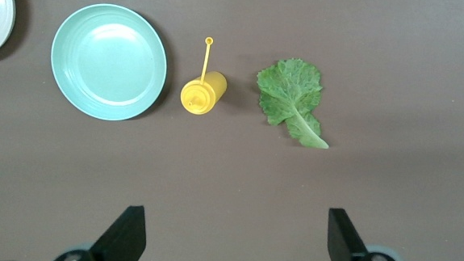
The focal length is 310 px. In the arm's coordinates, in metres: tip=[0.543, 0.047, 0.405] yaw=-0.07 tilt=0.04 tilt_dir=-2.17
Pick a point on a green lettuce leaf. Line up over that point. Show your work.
Green lettuce leaf: at (289, 86)
Spot straight below the gripper: (256, 101)
Error right in the image ≈ 0.058 m
Error up in the image ≈ 0.029 m
Image right, in the arm's axes = (cos(yaw), sin(yaw)) = (cos(-0.07), sin(-0.07)) = (0.998, -0.070)
Image up, in the arm's axes = (-sin(yaw), cos(yaw)) = (0.070, 0.998)
Move = error right × image right + error up × image up = 0.058 × (0.998, -0.070) + 0.029 × (0.070, 0.998) = (0.060, 0.025) m
New position = tip + move = (0.543, 0.047) + (0.060, 0.025) = (0.603, 0.072) m
Distance to move = √(0.060² + 0.025²) = 0.065 m
Lined up to begin with (within 0.02 m)? 0.065 ≥ 0.02, so no
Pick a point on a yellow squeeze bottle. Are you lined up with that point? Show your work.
Yellow squeeze bottle: at (202, 92)
Spot straight below the gripper: (256, 101)
Error right in the image ≈ -0.068 m
Error up in the image ≈ 0.035 m
Image right, in the arm's axes = (cos(yaw), sin(yaw)) = (cos(-0.07), sin(-0.07)) = (0.998, -0.070)
Image up, in the arm's axes = (-sin(yaw), cos(yaw)) = (0.070, 0.998)
Move = error right × image right + error up × image up = -0.068 × (0.998, -0.070) + 0.035 × (0.070, 0.998) = (-0.065, 0.040) m
New position = tip + move = (0.543, 0.047) + (-0.065, 0.040) = (0.478, 0.087) m
Distance to move = √((-0.065)² + 0.040²) = 0.076 m
Lined up (within 0.02 m)? 0.076 ≥ 0.02, so no
